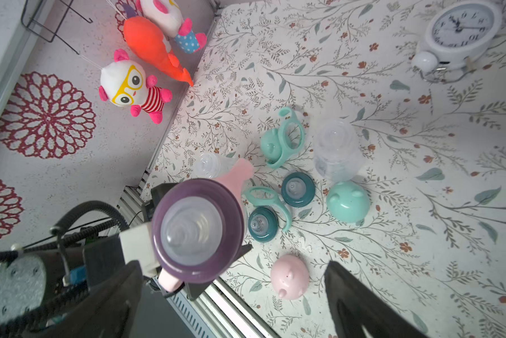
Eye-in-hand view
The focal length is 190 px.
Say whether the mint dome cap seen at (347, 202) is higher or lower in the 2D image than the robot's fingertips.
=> higher
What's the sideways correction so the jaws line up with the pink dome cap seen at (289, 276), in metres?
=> 0.093 to the right
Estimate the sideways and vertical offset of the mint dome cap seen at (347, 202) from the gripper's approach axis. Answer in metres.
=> 0.182 to the right, 0.099 down
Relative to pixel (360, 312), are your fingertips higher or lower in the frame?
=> higher
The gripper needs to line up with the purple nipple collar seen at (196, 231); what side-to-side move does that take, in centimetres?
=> 2.3 to the left
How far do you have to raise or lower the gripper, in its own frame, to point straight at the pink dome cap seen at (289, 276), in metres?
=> 0.214 down
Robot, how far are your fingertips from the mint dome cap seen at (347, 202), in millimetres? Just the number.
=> 281
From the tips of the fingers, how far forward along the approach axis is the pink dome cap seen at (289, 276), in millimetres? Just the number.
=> 148
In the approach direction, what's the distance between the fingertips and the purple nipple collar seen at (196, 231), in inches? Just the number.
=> 0.9
